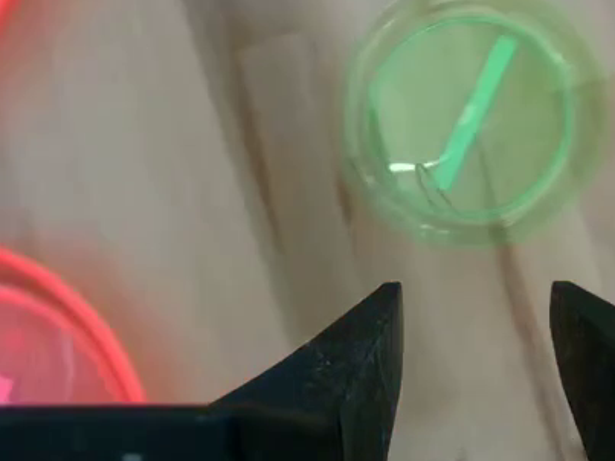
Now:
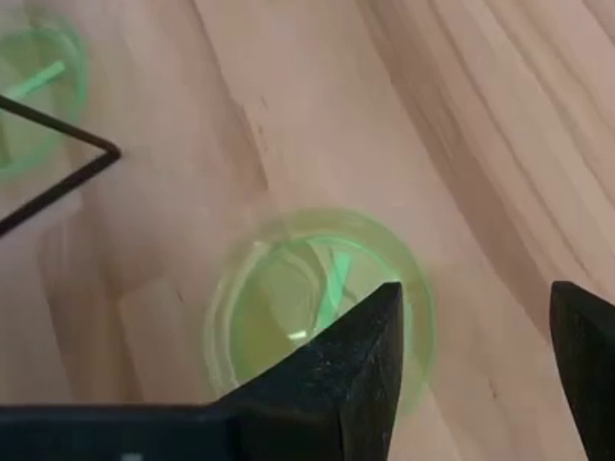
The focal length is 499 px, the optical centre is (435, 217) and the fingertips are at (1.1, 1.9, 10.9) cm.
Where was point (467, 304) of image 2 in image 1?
out of view
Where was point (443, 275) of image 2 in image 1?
out of view
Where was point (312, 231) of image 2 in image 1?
[474, 7]
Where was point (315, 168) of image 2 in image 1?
out of view
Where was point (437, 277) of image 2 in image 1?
[611, 82]
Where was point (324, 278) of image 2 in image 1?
[481, 67]
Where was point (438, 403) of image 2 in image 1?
[584, 216]
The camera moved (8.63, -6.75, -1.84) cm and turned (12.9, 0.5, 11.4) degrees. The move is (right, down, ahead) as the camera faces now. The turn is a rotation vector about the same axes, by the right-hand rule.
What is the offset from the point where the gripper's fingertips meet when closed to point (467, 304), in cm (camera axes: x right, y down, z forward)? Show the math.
Same point in image 1: out of view, so can't triangulate
Estimated depth ≈ 31.2 cm
Right of the camera = (x - centre x) * depth / focal length = (467 - 435) * 31.2 / 499 = 2.0 cm
Down from the camera = (y - centre y) * depth / focal length = (304 - 217) * 31.2 / 499 = 5.4 cm
From the fingertips = (right, down, depth) - fingertips = (2.0, 5.4, 31.2) - (1.1, 1.9, 10.9) = (0.9, 3.5, 20.3) cm
Between the fingers? no
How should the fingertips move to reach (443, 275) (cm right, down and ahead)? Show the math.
Same point in image 1: out of view, so can't triangulate
Estimated depth ≈ 31.8 cm
Right of the camera = (x - centre x) * depth / focal length = (443 - 435) * 31.8 / 499 = 0.5 cm
Down from the camera = (y - centre y) * depth / focal length = (275 - 217) * 31.8 / 499 = 3.7 cm
From the fingertips = (right, down, depth) - fingertips = (0.5, 3.7, 31.8) - (1.1, 1.9, 10.9) = (-0.6, 1.8, 20.9) cm
Between the fingers? no
